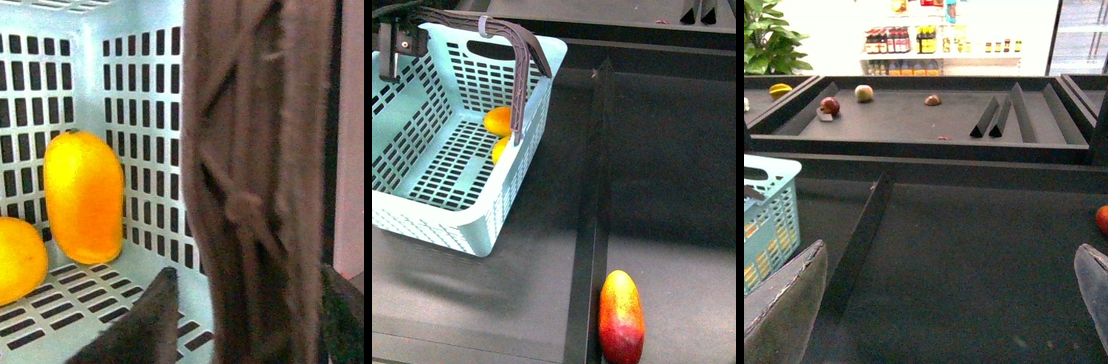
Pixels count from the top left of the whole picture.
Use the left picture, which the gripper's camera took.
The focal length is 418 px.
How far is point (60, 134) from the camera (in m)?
0.32
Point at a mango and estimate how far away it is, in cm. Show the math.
Position in the image: (84, 198)
Edge pixels: (84, 131), (84, 264)
Size in pixels = 264 - 131 = 133 px
Real size ~ 10.9 cm
Distance from the camera = focal length * real size / size in pixels = 418 * 10.9 / 133 = 34.3 cm
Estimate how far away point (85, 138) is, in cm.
31.7
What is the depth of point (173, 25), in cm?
29.1
